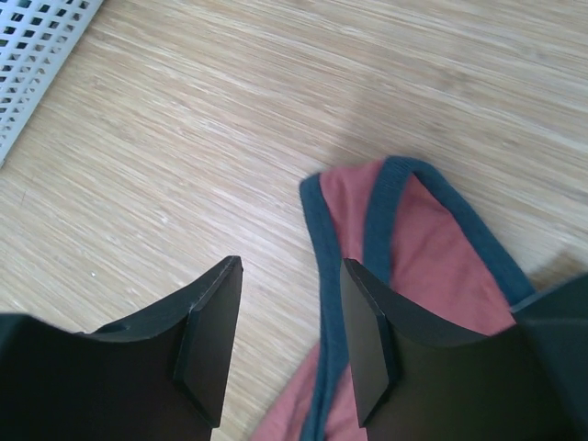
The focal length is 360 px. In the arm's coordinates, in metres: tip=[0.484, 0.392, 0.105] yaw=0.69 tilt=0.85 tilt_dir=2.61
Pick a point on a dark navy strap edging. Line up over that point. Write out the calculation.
Dark navy strap edging: pixel (333, 357)
Spot straight below the gripper: (338, 238)
Gap right in the picture ≈ -0.002 m
Gap up in the picture ≈ -0.079 m
Picture right, in the arm's axes = (cos(yaw), sin(yaw)) = (cos(0.69), sin(0.69)) = (0.771, 0.637)
Picture up, in the arm's axes = (-sin(yaw), cos(yaw)) = (-0.637, 0.771)
Move = gap right · picture right + gap up · picture up = -0.002 · (0.771, 0.637) + (-0.079) · (-0.637, 0.771) = (0.049, -0.062) m
Target = tip + move = (0.484, 0.392) + (0.049, -0.062) = (0.533, 0.330) m
Length of the move = √(0.049² + (-0.062)²) = 0.079 m
Already lined up (within 0.02 m)? 0.079 ≥ 0.02, so no
